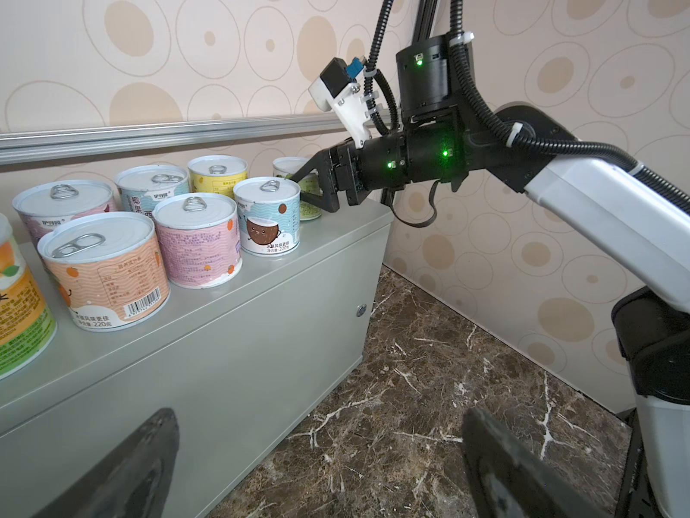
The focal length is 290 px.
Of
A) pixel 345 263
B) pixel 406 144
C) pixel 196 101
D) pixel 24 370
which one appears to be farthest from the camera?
pixel 196 101

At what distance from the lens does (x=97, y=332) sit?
0.691ft

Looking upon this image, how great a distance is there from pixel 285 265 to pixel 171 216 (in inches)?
4.77

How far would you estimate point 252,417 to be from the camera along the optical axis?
1.290ft

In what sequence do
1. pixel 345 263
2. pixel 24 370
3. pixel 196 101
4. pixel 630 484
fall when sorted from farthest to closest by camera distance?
1. pixel 630 484
2. pixel 196 101
3. pixel 345 263
4. pixel 24 370

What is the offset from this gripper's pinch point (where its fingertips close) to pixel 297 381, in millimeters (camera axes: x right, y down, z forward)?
(-69, 132, 364)

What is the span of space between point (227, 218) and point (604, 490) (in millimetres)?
725

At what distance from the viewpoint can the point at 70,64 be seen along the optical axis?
13.72 inches

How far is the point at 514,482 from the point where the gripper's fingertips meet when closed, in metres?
0.05

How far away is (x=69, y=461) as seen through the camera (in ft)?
0.68

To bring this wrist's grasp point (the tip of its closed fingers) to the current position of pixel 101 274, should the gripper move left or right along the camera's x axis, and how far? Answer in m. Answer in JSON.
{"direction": "left", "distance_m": 0.164}

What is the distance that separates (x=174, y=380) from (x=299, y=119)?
517mm

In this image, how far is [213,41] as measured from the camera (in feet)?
1.49

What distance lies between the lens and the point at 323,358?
498 millimetres

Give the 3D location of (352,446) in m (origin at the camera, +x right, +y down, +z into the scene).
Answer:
(0.010, 0.309, 0.516)

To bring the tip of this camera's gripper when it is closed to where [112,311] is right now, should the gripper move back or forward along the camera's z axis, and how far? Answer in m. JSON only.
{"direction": "forward", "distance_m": 0.112}

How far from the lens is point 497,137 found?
273 mm

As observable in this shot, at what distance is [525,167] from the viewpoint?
282mm

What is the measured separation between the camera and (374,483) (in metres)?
0.47

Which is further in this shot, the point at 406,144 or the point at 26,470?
the point at 406,144

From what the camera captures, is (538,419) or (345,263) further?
(538,419)

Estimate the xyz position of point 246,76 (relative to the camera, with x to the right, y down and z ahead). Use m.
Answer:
(-0.181, -0.310, 0.512)

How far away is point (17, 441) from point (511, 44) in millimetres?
915

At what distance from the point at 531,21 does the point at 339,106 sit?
550 mm

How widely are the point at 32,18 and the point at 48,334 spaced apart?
1.218 ft

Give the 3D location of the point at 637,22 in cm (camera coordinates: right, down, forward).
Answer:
(48.2, -36.8, 52.4)

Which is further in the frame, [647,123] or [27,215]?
[647,123]
